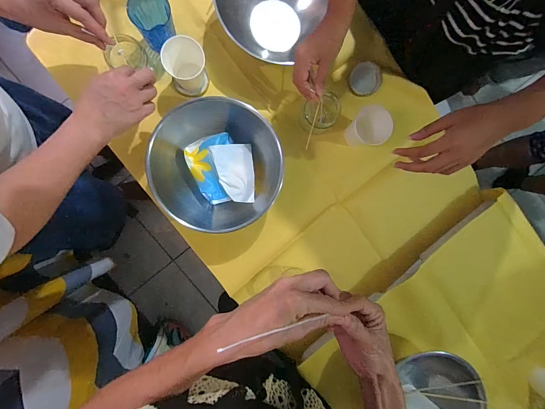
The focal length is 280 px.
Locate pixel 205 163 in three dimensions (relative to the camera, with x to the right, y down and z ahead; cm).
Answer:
(-12.7, -7.7, 54.1)

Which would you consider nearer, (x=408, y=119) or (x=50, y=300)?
(x=408, y=119)

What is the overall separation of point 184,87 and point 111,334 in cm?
77.9

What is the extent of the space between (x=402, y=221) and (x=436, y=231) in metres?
0.075

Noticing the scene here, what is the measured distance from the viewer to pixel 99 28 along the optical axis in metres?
0.444

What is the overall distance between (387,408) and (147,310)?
1.107m

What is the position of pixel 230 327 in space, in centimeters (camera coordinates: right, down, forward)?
(-4.3, 12.4, 28.6)

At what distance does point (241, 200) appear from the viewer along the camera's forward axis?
21.77 inches

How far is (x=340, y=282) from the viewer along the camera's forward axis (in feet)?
2.043

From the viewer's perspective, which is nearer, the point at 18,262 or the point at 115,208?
the point at 18,262

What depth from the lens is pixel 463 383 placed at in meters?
0.552

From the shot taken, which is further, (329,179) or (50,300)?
(50,300)

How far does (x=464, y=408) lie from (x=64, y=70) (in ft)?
3.352

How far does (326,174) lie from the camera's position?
1.996 feet

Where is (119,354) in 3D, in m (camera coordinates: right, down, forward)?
(-0.471, 0.463, 0.873)

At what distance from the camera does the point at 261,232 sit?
607 mm

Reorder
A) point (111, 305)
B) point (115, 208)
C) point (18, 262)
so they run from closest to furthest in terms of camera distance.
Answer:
point (18, 262) < point (111, 305) < point (115, 208)

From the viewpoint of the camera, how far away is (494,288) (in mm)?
823

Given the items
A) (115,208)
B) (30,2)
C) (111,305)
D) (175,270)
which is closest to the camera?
(30,2)

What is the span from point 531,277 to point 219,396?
2.635 feet

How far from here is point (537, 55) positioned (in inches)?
18.35

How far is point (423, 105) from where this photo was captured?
61.7 cm

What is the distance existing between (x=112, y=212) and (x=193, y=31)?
82.7 centimetres
